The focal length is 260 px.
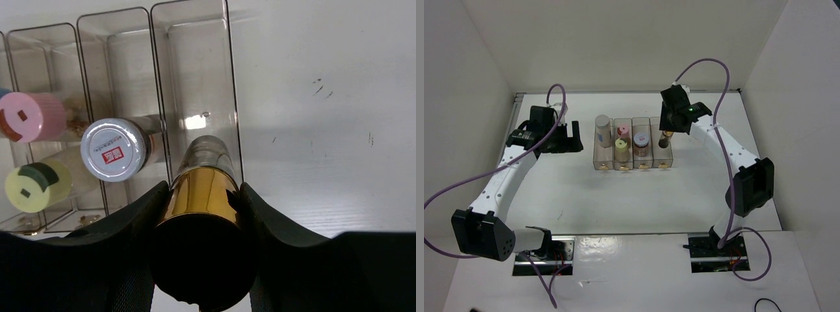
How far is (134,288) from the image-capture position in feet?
0.281

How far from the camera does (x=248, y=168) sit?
13.02 inches

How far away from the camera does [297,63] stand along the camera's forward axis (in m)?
0.306

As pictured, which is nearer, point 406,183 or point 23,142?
point 23,142

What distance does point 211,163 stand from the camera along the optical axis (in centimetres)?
15.0

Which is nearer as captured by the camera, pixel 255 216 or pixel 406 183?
pixel 255 216

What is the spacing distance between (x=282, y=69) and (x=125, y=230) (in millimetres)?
285

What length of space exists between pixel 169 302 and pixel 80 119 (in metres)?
0.284

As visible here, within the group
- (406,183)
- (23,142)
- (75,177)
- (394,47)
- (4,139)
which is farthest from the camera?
(4,139)

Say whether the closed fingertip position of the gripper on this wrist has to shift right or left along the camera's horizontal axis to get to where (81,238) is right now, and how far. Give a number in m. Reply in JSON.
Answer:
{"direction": "left", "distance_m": 0.029}

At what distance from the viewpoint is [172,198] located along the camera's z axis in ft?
0.377

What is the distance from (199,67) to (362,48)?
0.642 ft

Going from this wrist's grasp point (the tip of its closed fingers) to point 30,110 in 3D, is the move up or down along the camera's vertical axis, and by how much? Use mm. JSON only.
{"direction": "up", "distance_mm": 58}

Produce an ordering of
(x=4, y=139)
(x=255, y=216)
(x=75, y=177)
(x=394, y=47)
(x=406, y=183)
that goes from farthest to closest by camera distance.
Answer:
(x=4, y=139), (x=406, y=183), (x=394, y=47), (x=75, y=177), (x=255, y=216)

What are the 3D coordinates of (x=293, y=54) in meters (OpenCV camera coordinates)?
(0.095, -0.120, 0.305)

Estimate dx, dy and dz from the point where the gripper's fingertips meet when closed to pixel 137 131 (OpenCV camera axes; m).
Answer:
(-0.066, -0.040, 0.091)

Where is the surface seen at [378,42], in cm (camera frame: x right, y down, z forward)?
(19.3, -13.1, 29.6)

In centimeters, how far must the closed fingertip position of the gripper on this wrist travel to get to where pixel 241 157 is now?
18.5

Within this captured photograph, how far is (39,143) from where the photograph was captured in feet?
1.139

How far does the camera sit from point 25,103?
0.224 m

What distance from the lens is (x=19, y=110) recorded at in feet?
0.740

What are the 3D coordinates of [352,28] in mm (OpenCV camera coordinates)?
(163, -147, 295)

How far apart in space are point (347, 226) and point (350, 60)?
0.686 feet

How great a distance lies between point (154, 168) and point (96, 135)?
0.113m

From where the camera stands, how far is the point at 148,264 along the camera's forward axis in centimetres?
9.9

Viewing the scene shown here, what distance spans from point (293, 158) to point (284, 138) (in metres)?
0.028
